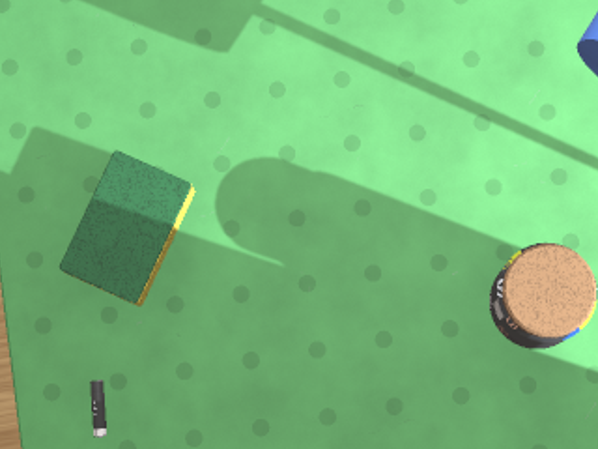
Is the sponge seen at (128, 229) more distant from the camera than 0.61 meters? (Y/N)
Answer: Y
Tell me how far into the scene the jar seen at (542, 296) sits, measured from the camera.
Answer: Estimated at 1.25 meters.
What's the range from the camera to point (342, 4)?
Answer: Estimated at 1.40 meters.
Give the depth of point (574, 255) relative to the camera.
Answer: Approximately 1.25 meters.
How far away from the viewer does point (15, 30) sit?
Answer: Depth: 1.41 meters.
